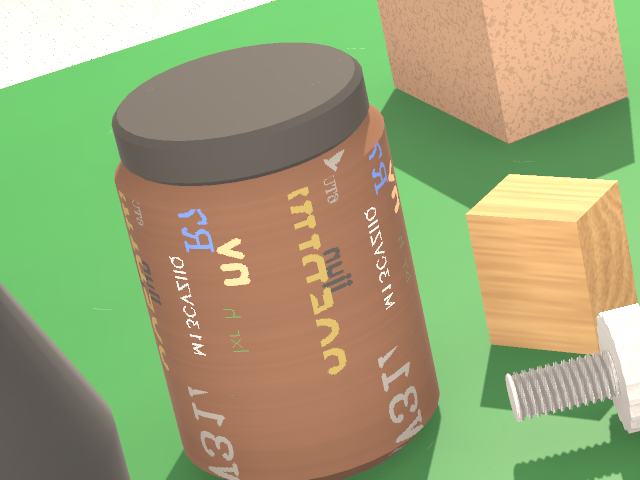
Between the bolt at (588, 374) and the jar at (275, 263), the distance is 10.4 centimetres.
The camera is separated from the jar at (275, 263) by 73.8 centimetres.
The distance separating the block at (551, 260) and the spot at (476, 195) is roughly 14.8 centimetres.
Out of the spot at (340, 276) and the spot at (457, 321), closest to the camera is the spot at (340, 276).
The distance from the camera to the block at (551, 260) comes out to 80.9 centimetres.
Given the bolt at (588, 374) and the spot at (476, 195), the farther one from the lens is the spot at (476, 195).
